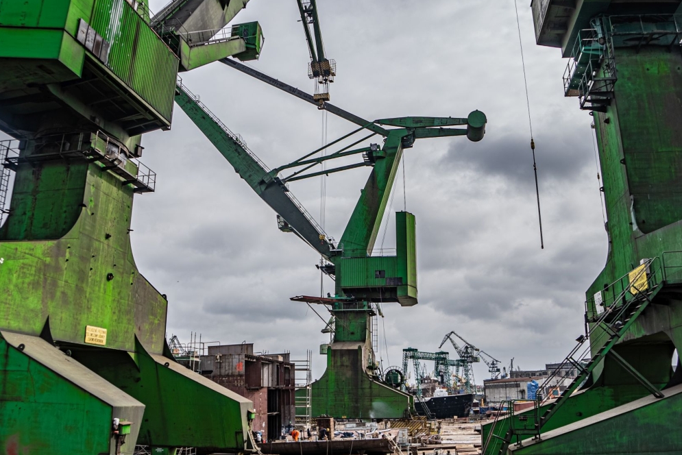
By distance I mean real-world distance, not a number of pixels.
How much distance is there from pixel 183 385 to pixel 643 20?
20.2 meters

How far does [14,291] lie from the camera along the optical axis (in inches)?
516

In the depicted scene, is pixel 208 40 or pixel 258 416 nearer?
pixel 208 40

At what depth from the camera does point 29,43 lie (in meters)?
13.0

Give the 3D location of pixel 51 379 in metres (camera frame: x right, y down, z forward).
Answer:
(-6.45, 3.41, 12.14)

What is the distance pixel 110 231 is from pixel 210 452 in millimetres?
9798

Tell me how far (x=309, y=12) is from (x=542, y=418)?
2820 centimetres

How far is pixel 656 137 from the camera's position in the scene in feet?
56.1

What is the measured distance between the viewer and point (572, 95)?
74.9 feet

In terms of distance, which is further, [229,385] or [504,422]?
[229,385]

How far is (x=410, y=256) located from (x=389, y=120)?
31.0 ft

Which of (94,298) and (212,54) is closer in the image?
(94,298)

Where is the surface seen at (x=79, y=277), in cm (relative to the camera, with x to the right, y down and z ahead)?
(-735, 141, 1536)

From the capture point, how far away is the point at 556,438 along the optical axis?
1256 cm

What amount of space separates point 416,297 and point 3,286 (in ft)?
91.5

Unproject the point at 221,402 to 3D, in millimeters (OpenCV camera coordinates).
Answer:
(-3895, 5739, 17565)

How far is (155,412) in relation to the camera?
18.0 meters

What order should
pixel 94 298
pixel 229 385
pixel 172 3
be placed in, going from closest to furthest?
pixel 94 298 → pixel 172 3 → pixel 229 385

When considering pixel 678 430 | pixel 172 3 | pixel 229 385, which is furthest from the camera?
pixel 229 385

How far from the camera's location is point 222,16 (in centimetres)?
2153

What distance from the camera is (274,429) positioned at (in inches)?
1166

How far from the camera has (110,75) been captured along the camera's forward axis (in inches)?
590

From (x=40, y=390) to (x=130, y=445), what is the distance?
235cm
